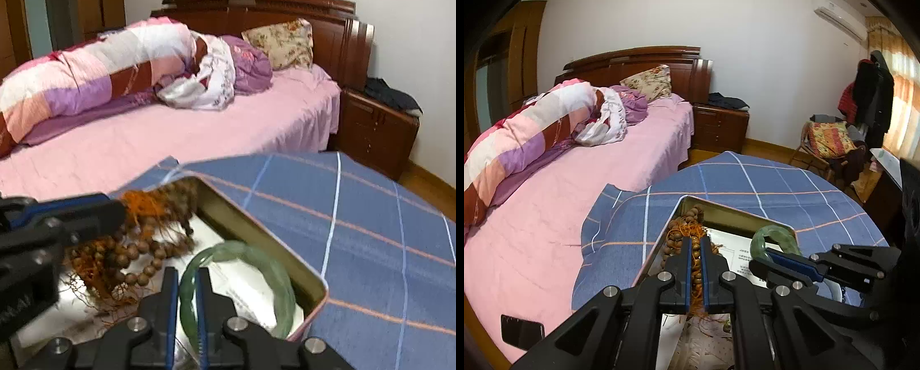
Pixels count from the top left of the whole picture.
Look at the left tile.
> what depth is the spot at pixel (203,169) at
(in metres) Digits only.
0.294
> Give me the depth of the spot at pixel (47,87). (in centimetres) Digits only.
61.6
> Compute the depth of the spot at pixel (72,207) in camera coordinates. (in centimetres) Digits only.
10.4
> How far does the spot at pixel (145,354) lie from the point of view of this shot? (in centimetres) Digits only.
6.1
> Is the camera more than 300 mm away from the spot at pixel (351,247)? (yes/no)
No.
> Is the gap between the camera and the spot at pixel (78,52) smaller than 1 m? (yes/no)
Yes.
